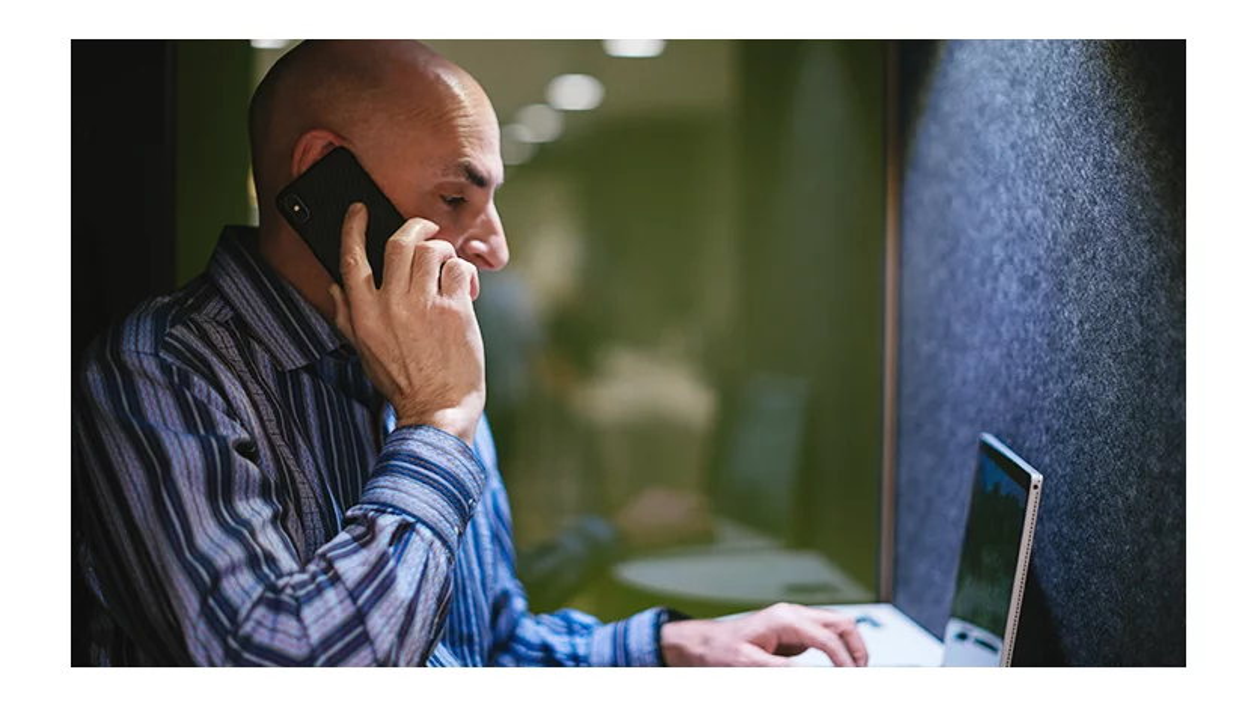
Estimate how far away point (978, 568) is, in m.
1.058
